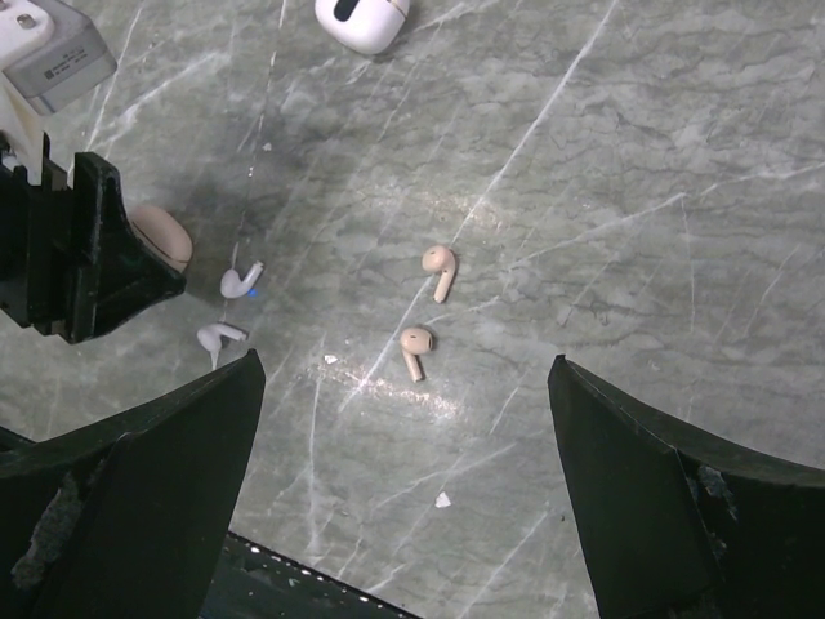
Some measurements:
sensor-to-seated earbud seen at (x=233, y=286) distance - 0.324 m
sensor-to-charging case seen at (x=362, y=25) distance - 0.281 m
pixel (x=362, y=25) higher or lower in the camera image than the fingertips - higher
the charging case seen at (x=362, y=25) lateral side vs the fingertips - left
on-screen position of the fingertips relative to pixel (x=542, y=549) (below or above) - above
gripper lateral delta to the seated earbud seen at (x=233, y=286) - 0.116 m to the left
